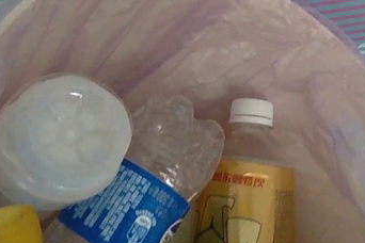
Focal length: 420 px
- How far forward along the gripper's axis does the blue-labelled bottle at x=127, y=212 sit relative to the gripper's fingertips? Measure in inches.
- ~3.2 inches
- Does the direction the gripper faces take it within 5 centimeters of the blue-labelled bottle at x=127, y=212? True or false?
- false
